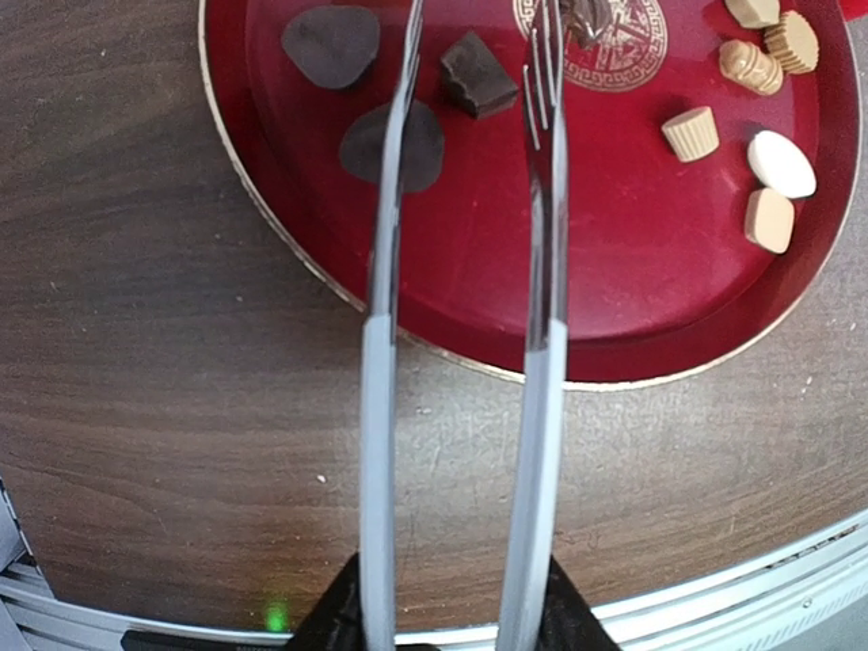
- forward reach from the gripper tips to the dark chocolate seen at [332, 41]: 0.09 metres.
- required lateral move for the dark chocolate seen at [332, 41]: Left.
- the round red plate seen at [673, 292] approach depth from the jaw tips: 0.11 metres.
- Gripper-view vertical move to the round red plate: Up.
